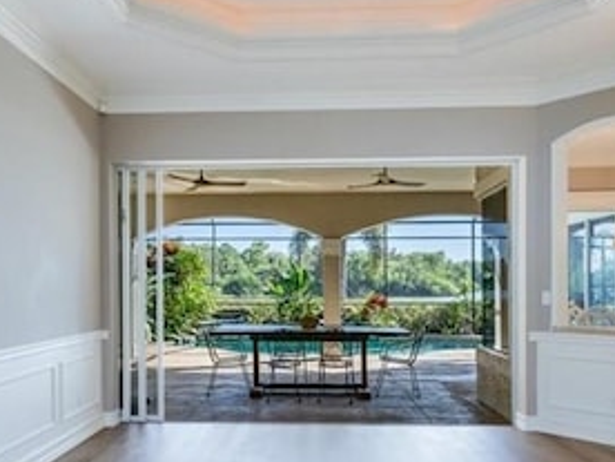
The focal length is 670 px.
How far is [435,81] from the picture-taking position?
589cm

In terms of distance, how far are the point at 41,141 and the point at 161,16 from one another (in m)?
1.23

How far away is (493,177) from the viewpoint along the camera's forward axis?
7316 millimetres

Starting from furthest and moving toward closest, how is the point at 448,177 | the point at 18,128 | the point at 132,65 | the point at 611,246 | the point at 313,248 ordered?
the point at 313,248 > the point at 448,177 > the point at 611,246 > the point at 132,65 > the point at 18,128

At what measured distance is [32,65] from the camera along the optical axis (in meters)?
4.72

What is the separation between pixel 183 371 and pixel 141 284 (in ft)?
13.7

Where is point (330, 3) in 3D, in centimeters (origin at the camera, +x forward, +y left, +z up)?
(507, -16, 162)

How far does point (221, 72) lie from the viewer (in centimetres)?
559

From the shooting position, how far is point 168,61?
5.33 metres

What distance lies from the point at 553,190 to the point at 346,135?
72.8 inches

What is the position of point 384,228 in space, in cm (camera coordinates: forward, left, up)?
(1424, -160, 0)

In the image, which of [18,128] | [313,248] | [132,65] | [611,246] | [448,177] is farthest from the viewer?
[313,248]

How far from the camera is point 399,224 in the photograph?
14.2 meters

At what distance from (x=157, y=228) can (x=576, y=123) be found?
3771 mm

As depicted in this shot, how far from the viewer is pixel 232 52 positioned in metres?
5.22

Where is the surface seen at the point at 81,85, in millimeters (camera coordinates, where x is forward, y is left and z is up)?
(5615, 1863, 1166)

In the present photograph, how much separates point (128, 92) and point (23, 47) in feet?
5.11

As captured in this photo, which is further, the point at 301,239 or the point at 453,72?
the point at 301,239

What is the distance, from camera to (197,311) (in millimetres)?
13313

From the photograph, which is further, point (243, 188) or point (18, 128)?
point (243, 188)

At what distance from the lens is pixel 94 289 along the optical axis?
5912 millimetres

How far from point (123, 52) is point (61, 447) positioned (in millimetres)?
3007

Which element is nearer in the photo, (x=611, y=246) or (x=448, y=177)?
(x=611, y=246)
